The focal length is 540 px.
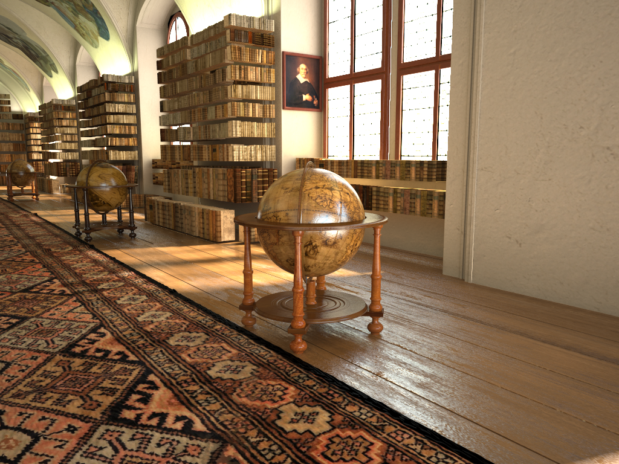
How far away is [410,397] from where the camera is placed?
131 inches

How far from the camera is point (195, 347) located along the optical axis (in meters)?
4.13

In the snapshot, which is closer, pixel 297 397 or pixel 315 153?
pixel 297 397

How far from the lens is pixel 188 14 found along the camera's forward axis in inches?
468

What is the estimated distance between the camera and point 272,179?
9.59 m

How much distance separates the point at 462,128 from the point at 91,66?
791 inches

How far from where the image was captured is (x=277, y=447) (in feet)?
8.87

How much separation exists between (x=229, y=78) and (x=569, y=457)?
7901mm

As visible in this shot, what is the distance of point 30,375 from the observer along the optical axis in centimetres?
359

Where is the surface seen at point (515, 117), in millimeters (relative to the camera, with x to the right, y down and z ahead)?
(2196, -1333, 5702)

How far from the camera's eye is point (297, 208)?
160 inches

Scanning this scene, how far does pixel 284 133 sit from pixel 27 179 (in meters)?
12.9

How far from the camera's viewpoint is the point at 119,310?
5136mm

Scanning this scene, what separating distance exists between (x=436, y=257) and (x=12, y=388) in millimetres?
6025

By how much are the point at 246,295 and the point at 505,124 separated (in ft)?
11.1

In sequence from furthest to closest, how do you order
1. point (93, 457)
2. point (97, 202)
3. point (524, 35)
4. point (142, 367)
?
point (97, 202) > point (524, 35) > point (142, 367) > point (93, 457)

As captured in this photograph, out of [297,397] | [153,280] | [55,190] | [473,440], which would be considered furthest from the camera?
[55,190]

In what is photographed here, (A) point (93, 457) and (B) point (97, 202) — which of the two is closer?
(A) point (93, 457)

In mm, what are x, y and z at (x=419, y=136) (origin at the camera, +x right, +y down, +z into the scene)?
(1676, -1618, 8142)

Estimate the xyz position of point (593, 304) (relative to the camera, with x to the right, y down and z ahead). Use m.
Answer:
(2.76, 0.60, 5.19)

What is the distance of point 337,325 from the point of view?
15.6 ft

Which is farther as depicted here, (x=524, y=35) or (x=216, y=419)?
(x=524, y=35)

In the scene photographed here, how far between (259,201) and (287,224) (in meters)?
5.61
